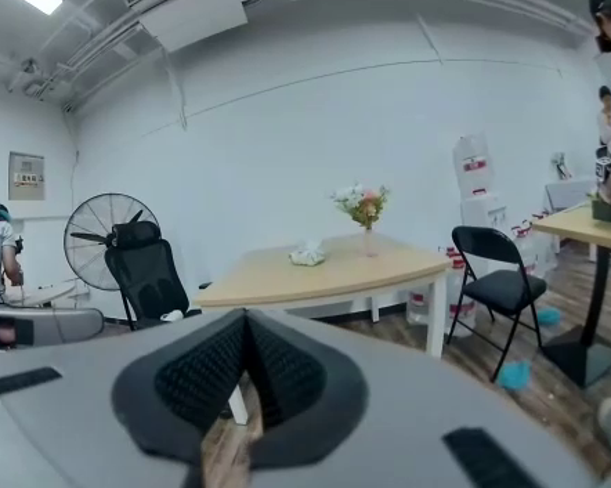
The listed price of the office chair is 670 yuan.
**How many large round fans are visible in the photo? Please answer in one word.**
One.

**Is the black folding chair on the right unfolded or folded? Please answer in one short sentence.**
The black folding chair is unfolded and standing on the floor.

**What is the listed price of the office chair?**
670 yuan.

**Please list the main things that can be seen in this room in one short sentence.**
The room contains a wooden-topped table, a vase of flowers, a tissue pack, a large fan, a black office chair, a black folding chair and a water dispenser with large bottles.

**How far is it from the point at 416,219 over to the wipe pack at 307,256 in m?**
About 1.16 meters.

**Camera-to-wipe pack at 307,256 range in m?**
About 1.04 meters.

